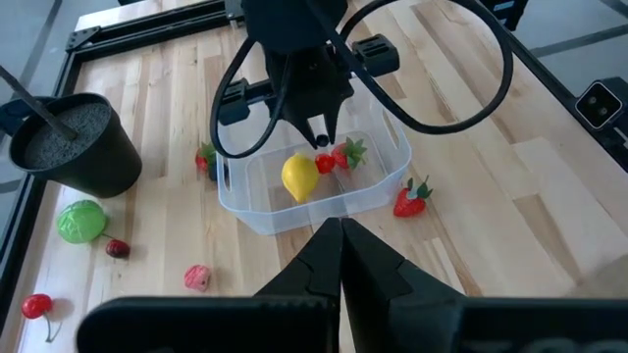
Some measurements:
Q1. Left or right of the gripper: the lemon at pixel (299, 171)? Reply in plain English.
A1. Left, as far as I can tell.

Q2. The dark pot at pixel (101, 172) closer than 500 mm to the fingertips?
A2. Yes.

Q3. How far are the pincers' tips from the strawberry at pixel (410, 199)? Reply in plain English.
A3. 256 mm away.

Q4. find the forward offset of the small red fruit at pixel (326, 162) from the fingertips along the tool axis
Reply in plain English.
A4. 283 mm in the pointing direction.

